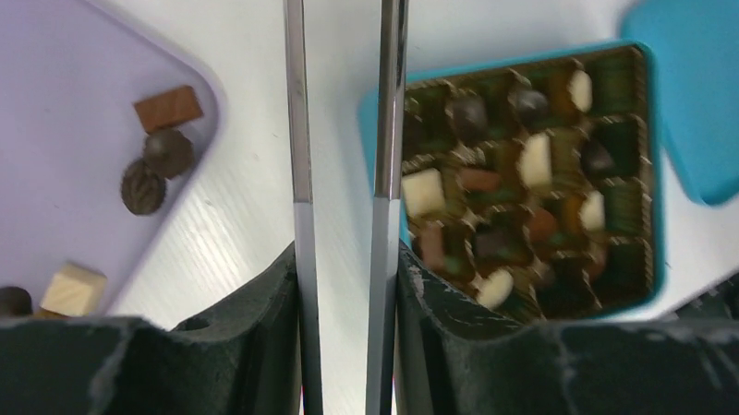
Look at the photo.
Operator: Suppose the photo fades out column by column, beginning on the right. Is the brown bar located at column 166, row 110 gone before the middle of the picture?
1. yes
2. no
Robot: 2
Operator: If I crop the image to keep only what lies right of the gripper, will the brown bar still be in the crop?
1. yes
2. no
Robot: 2
